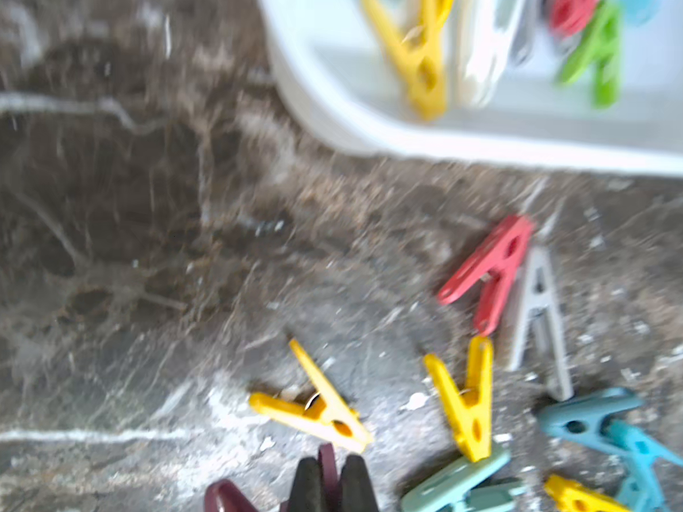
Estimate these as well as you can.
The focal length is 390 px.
Q: How far is it from the point at <388, 257> over to the point at <207, 108> (centimeters)? Round it. Use a full sentence.
A: From the point at <388, 257> to the point at <207, 108> it is 10cm.
Q: Taking depth into account, what's the distance between the point at <228, 129> and the point at <233, 365> (centimeters)? Round it. Use a full sentence.
A: The distance of the point at <228, 129> from the point at <233, 365> is about 9cm.
Q: Range to the point at <233, 365> (centimeters)? Round it. Use a full sentence.
A: The estimated depth of the point at <233, 365> from the camera is 16cm.
Q: From the camera, how far is the point at <388, 257> (centimeters)? Round it. Tell me briefly.
A: The depth at the point at <388, 257> is 18cm.
Q: In this picture, how far from the camera is the point at <164, 495> (centimeters)? Round it. Use a full sentence.
A: The point at <164, 495> has a depth from the camera of 16cm.
Q: Could you tell me how far apart the point at <164, 495> and the point at <199, 271> really are (centimeters)? Round it. Tell me briefly.
A: Straight-line distance, the point at <164, 495> to the point at <199, 271>: 9cm.
Q: What's the distance from my viewpoint to the point at <388, 68> (centimeters)? Round it. Use a full sentence.
A: Relative to the camera, the point at <388, 68> sits at a depth of 17cm.
